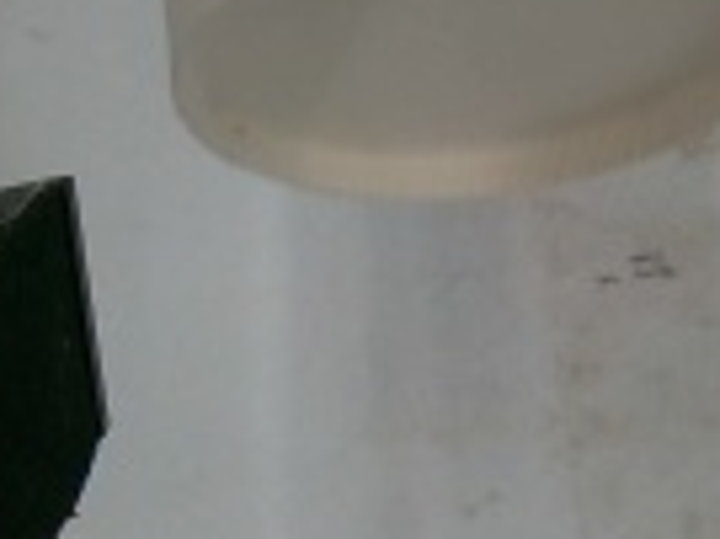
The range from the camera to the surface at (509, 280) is 22.9 centimeters.
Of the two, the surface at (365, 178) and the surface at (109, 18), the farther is the surface at (109, 18).
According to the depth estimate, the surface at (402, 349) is 22.4 centimeters from the camera.
